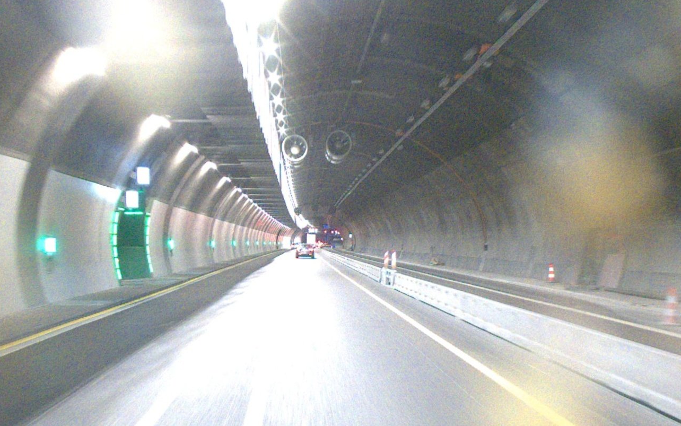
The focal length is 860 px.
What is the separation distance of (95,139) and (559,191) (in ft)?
65.0

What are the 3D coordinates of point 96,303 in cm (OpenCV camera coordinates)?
(-562, 198, 1952)

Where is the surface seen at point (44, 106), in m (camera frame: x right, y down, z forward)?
(-6.01, -2.05, 17.33)

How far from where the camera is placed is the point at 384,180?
7486 centimetres

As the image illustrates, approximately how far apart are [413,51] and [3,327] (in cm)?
1994

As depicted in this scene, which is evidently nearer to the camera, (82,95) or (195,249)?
(82,95)

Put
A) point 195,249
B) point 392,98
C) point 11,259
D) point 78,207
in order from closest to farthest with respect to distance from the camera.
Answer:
point 11,259 → point 78,207 → point 392,98 → point 195,249

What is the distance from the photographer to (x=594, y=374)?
10145mm

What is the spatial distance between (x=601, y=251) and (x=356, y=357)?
2282cm

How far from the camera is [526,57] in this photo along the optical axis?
87.6 feet

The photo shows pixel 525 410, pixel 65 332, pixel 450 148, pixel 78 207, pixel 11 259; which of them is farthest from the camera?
pixel 450 148

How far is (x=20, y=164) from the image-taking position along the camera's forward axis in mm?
17559

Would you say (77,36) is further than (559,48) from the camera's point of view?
No

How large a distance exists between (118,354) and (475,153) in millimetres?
33076

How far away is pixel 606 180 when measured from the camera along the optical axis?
29.4 metres

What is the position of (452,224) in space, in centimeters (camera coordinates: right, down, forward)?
(781, 77, 6014)

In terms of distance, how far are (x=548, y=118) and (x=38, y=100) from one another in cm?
1902

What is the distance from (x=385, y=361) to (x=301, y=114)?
3487 cm

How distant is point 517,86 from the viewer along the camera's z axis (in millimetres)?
29736

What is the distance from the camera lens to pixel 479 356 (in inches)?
461

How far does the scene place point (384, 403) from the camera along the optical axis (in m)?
8.17

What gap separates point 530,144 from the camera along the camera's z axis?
113 feet

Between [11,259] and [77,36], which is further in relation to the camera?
[11,259]
